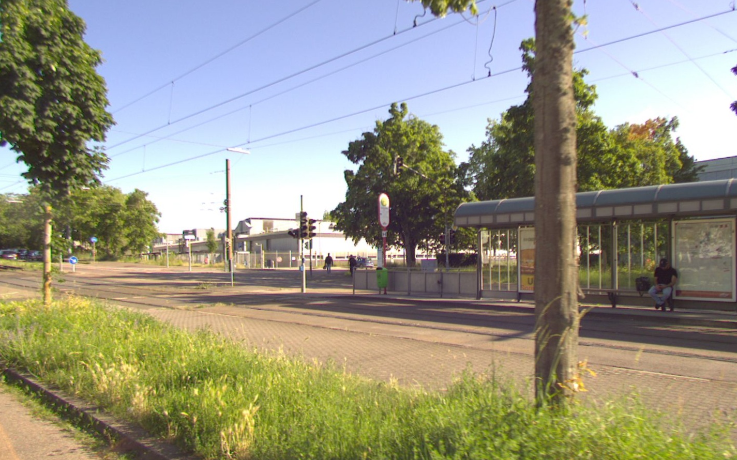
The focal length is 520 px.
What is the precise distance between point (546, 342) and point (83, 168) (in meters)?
9.50

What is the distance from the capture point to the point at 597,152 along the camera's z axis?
26.6 metres

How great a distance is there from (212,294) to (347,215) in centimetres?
2270

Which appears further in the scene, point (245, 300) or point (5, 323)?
point (245, 300)

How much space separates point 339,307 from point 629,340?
879 centimetres

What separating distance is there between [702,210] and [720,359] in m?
4.93

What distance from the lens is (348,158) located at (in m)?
38.6

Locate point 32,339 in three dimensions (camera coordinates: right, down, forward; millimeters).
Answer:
(-4968, 1583, 7870)

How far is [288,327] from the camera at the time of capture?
989cm

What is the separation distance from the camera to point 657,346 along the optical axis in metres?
7.94

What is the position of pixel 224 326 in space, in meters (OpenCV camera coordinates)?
(-2.88, 1.89, 10.46)

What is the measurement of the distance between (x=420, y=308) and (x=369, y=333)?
15.8 feet

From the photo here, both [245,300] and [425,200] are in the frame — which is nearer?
[245,300]

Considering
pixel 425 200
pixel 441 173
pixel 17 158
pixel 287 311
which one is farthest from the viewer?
pixel 425 200

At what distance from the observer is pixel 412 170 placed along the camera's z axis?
3245 centimetres

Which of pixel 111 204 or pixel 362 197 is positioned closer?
pixel 362 197

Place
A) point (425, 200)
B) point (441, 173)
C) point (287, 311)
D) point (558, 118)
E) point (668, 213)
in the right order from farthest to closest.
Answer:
1. point (425, 200)
2. point (441, 173)
3. point (287, 311)
4. point (668, 213)
5. point (558, 118)

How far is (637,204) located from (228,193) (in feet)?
154

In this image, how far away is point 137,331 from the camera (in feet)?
27.4

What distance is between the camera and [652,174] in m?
29.9

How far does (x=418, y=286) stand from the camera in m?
17.7

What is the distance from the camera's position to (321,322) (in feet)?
38.8

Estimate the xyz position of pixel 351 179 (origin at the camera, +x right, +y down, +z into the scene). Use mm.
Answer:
(-1202, -3547, 37799)
